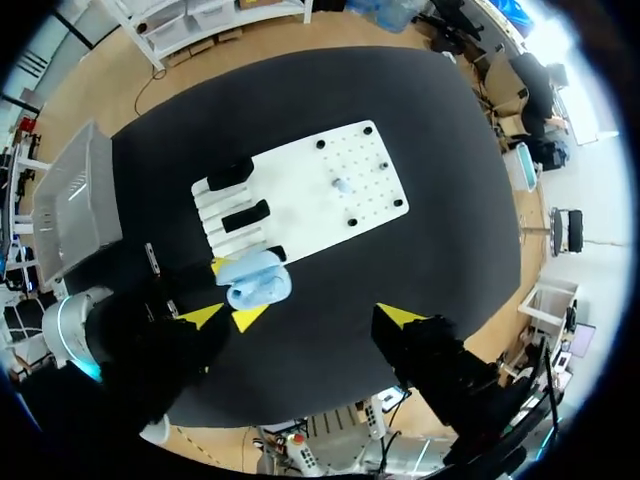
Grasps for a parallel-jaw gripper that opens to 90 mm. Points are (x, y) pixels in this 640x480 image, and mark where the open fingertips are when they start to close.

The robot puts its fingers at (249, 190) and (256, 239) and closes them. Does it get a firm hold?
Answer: No

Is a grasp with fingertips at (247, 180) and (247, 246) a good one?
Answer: No

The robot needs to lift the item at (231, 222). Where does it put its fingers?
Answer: [[216, 221], [278, 204]]

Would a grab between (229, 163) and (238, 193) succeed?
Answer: Yes

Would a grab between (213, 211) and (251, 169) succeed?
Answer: No

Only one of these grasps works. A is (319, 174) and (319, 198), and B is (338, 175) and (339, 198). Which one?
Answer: B

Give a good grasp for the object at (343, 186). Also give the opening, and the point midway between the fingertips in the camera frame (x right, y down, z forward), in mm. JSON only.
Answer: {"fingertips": [[328, 191], [348, 183]], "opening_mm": 31, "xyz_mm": [43, -63, 286]}

